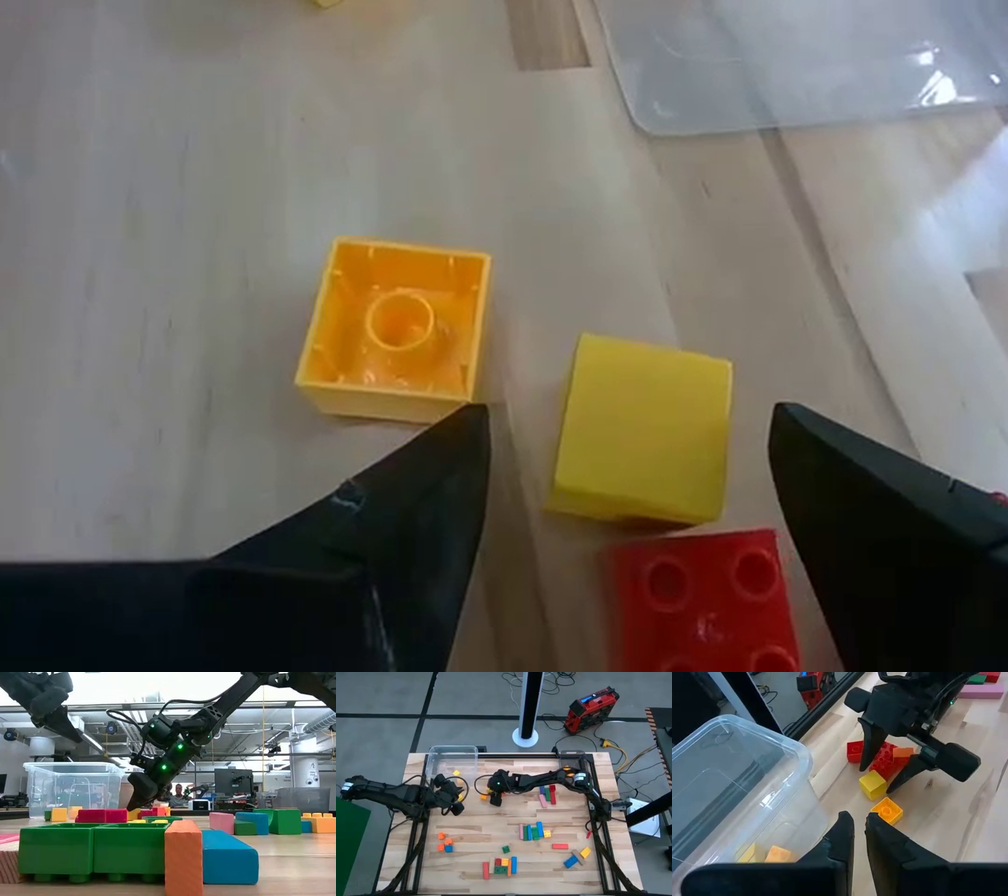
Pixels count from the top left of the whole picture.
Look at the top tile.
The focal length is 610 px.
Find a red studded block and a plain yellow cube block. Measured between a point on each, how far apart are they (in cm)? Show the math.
Red studded block: pixel (715, 596), depth ≈ 10.6 cm
Plain yellow cube block: pixel (645, 428), depth ≈ 10.9 cm
Gap across the image ≈ 3.2 cm
Depth gap = 10.9 - 10.6 = 0.3 cm
Distance = sqrt(gap across the image^2 + depth gap^2) = sqrt(3.2^2 + 0.3^2) = 3.2 cm
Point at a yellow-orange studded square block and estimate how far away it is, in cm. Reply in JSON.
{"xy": [389, 325], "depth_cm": 12.0}
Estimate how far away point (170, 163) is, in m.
0.150
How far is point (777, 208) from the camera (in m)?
0.171
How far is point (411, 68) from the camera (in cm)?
17.2
